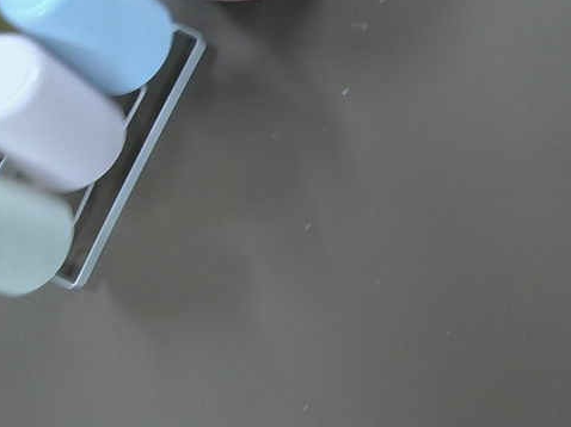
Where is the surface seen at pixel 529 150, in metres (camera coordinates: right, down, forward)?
(0.174, -0.045, 0.392)

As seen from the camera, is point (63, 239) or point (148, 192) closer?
point (63, 239)

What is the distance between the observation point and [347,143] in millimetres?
417

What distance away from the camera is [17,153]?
0.32 meters

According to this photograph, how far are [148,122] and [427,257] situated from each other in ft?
0.79

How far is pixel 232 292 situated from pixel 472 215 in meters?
0.18

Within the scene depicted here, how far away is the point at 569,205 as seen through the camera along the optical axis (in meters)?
0.38

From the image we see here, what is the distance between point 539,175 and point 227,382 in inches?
10.61

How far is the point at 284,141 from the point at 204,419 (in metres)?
0.22

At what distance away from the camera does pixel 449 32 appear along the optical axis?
41.2 centimetres

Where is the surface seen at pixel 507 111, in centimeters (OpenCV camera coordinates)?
(16.0, -7.4, 39.8)

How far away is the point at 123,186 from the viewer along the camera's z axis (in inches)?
17.54

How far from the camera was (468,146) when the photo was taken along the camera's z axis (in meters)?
0.40

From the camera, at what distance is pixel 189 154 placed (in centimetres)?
43.9

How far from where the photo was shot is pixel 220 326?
1.376ft

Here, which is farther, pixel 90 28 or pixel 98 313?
pixel 98 313

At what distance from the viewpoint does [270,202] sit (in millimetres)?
423

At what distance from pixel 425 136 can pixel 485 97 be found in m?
0.05

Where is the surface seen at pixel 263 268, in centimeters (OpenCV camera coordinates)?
(-1.7, 4.2, 41.8)

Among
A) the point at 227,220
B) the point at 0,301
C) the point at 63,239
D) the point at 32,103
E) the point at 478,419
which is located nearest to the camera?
the point at 32,103

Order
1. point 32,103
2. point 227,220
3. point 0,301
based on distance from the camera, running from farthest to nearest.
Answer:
point 0,301 > point 227,220 > point 32,103

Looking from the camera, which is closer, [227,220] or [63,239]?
[63,239]

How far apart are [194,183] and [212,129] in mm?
45
